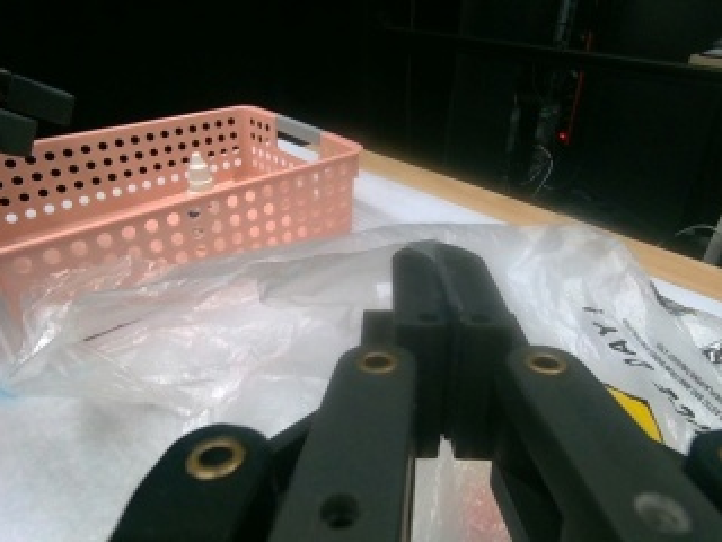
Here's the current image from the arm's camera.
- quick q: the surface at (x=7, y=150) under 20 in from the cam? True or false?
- True
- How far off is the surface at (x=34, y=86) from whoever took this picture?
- Maybe 14.6 in.
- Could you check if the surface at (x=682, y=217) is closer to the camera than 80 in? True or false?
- True
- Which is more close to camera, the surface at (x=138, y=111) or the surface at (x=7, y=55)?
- That would be the surface at (x=7, y=55).
